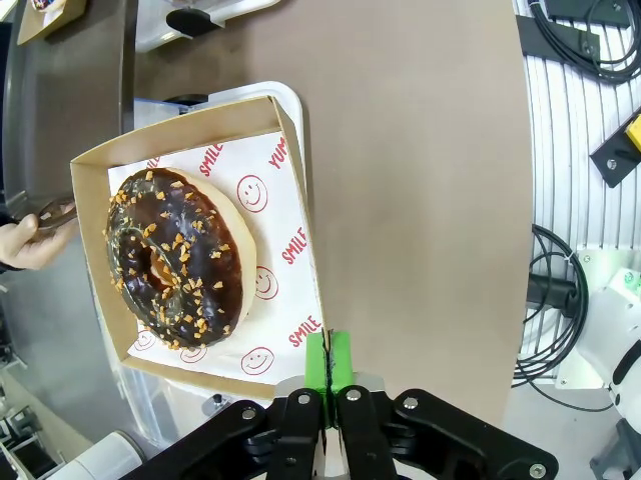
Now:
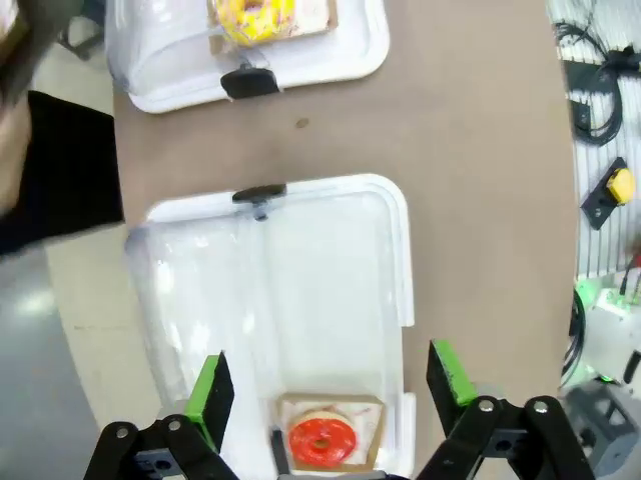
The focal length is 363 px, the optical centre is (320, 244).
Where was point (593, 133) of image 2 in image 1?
[606, 66]
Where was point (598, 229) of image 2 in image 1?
[614, 187]
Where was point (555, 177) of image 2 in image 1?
[495, 86]
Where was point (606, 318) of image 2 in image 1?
[614, 302]
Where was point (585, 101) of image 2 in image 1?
[592, 30]
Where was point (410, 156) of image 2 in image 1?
[319, 68]
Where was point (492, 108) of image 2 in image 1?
[409, 15]
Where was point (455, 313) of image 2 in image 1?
[364, 231]
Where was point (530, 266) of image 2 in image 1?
[461, 189]
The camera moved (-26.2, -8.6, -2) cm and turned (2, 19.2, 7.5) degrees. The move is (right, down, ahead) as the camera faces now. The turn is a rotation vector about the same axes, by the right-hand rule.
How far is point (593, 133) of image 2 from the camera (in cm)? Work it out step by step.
Same point in image 1: (606, 66)
Lens distortion: too large to triangulate
Depth ≈ 50.3 cm
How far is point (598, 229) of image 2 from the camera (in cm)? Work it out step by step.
Same point in image 1: (614, 187)
Lens distortion: too large to triangulate
Depth ≈ 53.8 cm
